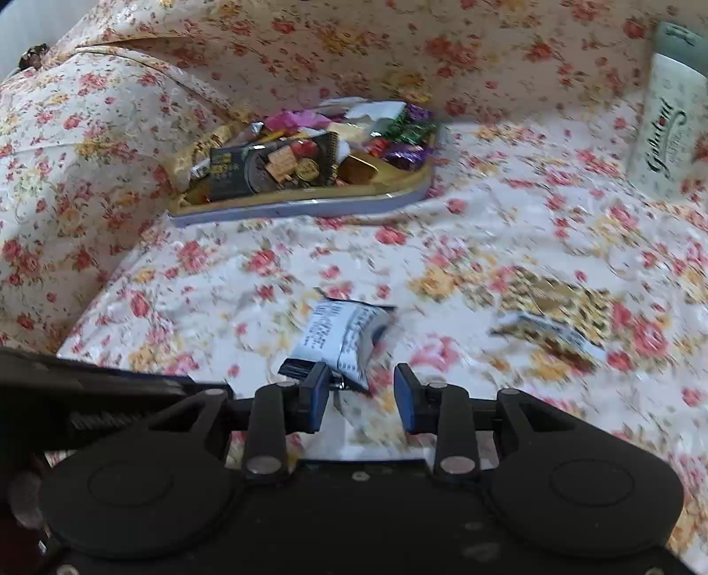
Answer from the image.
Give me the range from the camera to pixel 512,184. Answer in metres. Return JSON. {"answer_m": 0.249}
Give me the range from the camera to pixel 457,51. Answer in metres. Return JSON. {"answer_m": 0.274}
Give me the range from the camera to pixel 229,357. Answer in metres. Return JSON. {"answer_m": 0.206}
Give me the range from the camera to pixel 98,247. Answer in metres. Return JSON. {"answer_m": 0.324}
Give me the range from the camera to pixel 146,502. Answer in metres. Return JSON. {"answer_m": 0.038}
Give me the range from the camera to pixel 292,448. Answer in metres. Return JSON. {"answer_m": 0.156}
